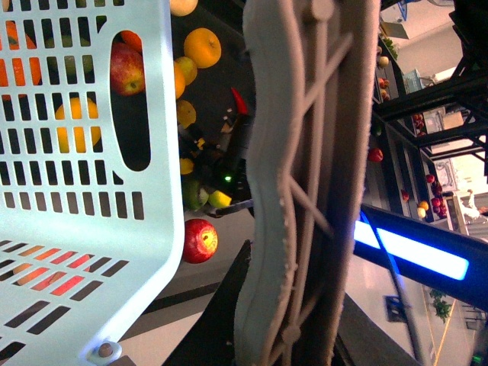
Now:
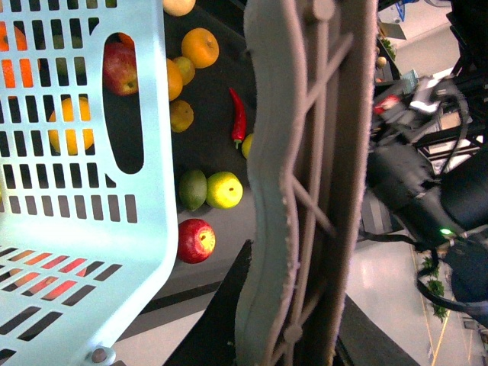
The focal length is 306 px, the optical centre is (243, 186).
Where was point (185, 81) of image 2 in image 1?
[188, 81]
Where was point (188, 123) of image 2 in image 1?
[191, 123]
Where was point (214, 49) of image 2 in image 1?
[216, 49]
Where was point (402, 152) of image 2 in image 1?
moved
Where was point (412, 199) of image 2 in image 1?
moved
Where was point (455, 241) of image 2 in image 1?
moved
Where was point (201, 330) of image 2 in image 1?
on the gripper
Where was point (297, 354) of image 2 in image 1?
on the gripper
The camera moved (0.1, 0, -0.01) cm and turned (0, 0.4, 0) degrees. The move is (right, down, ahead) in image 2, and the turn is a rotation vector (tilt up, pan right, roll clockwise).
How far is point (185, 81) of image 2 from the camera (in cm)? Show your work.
Same point in image 1: (188, 81)
Lens distortion: small
Corrected for the turn = (188, 81) rotated by (0, -0.4, 0) degrees = (186, 81)
Disparity in x = 186 - 185 = 1 px, too small to triangulate
Estimated depth ≈ 58.7 cm
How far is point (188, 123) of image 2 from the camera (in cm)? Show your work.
Same point in image 1: (191, 123)
Lens distortion: small
Corrected for the turn = (191, 123) rotated by (0, -0.4, 0) degrees = (189, 123)
Disparity in x = 189 - 188 = 1 px, too small to triangulate
Estimated depth ≈ 57.1 cm
